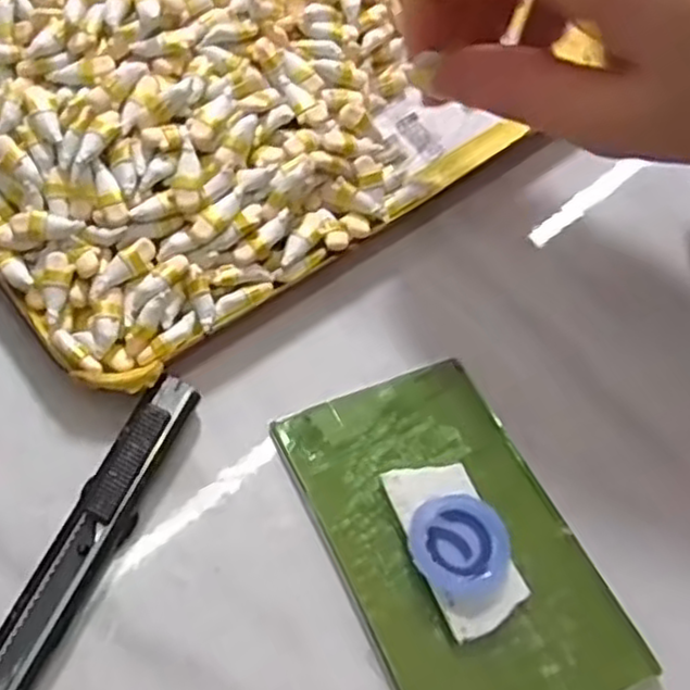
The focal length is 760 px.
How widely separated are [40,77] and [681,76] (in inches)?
7.10

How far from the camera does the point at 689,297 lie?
0.929ft

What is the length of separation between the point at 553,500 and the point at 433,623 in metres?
0.05

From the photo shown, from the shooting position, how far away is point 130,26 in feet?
0.77

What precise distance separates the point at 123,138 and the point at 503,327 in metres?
0.14

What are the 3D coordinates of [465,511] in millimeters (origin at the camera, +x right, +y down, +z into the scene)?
(32, 47, 227)

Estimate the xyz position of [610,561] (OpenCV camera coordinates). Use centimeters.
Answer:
(7.3, 6.1, 23.6)

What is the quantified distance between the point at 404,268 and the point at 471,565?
9.8 centimetres

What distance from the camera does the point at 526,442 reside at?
0.807 ft

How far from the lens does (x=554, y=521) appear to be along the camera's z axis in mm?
237

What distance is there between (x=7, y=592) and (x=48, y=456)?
0.129 feet

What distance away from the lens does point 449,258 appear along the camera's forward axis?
0.27 meters

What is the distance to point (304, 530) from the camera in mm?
222

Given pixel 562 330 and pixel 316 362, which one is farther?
pixel 562 330

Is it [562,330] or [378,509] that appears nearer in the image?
[378,509]

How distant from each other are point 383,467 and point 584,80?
118 mm

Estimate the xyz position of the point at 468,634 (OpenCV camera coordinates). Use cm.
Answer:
(3.1, 7.7, 21.5)

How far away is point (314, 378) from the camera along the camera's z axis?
0.24 meters

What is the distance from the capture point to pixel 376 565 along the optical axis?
0.716 feet

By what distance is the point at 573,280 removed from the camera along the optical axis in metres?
0.28
